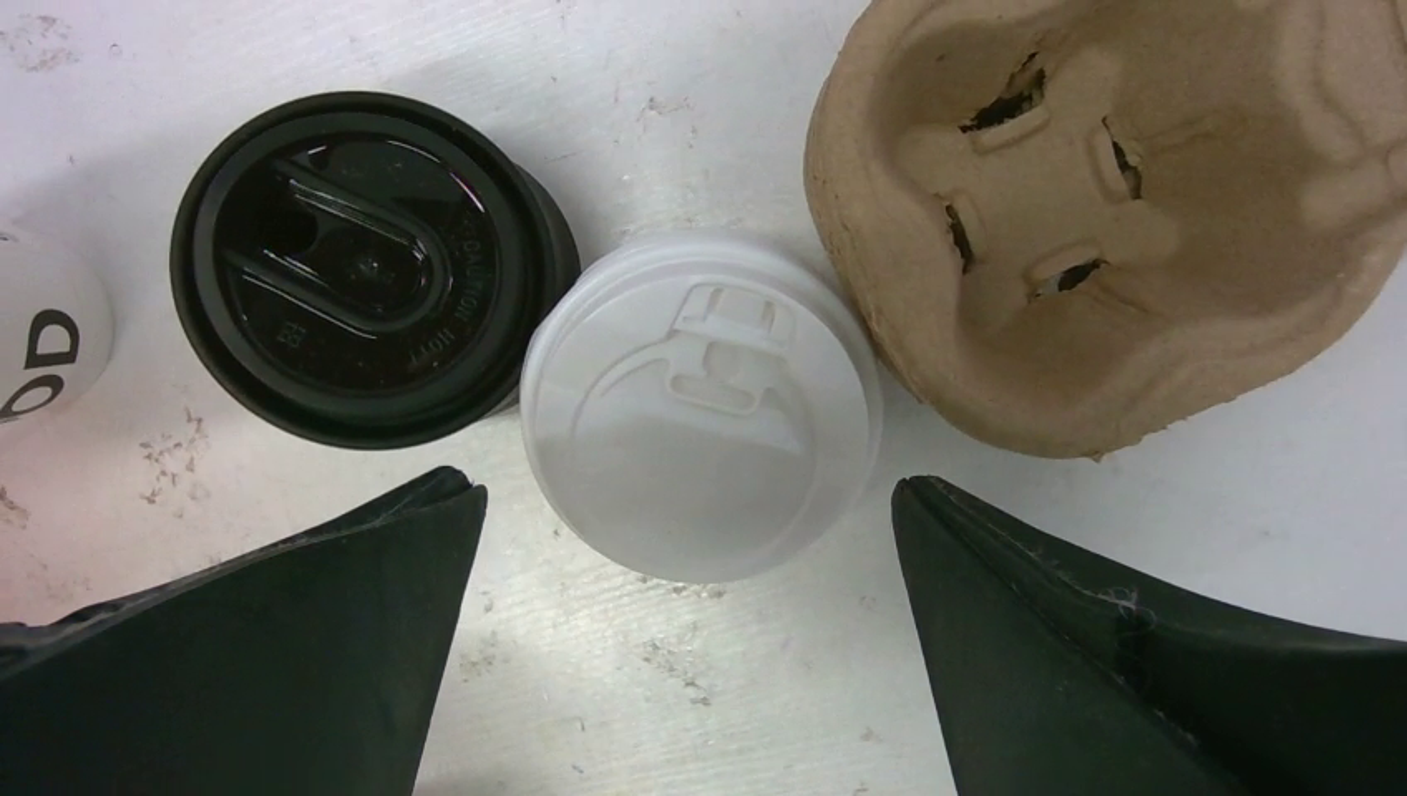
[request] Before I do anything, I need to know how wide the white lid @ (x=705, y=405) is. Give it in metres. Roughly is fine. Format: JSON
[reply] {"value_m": 0.09}
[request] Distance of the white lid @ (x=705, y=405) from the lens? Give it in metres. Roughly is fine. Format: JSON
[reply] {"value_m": 0.17}
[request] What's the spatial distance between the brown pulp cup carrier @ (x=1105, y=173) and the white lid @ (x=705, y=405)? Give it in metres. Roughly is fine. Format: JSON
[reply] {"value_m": 0.12}
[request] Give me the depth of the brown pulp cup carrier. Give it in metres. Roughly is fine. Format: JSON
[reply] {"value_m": 0.18}
